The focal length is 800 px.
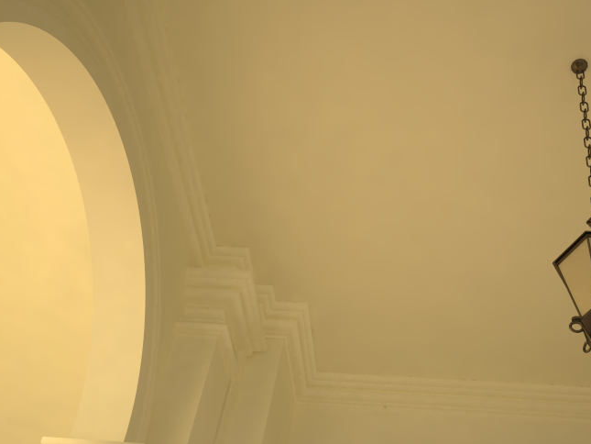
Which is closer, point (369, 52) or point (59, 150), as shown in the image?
point (369, 52)

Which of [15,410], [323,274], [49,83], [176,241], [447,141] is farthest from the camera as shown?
[15,410]

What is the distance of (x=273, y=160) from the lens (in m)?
6.40

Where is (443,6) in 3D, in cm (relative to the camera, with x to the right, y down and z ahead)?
(94, -134, 542)

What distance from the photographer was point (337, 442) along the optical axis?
7554mm

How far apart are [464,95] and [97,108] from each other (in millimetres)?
2457

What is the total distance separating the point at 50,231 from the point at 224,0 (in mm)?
2915

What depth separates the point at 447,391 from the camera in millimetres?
7724

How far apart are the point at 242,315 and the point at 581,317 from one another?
3474mm

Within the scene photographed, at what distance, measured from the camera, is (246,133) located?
247 inches

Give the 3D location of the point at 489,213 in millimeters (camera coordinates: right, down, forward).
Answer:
(1529, -69, 6385)

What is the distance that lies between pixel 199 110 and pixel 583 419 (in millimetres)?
4565

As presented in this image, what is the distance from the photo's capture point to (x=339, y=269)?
7033mm

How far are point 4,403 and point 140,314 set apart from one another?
4.78 meters

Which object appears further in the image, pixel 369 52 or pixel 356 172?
pixel 356 172

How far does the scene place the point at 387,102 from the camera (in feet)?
19.4

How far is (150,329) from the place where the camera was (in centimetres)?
571

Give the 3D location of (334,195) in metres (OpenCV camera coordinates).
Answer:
(0.31, -0.20, 6.53)

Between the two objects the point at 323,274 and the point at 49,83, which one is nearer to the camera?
the point at 49,83

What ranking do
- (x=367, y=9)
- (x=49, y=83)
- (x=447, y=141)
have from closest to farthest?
(x=49, y=83), (x=367, y=9), (x=447, y=141)

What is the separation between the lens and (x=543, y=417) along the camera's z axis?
7525 millimetres

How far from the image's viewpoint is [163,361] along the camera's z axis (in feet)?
20.2

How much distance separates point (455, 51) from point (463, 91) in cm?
30
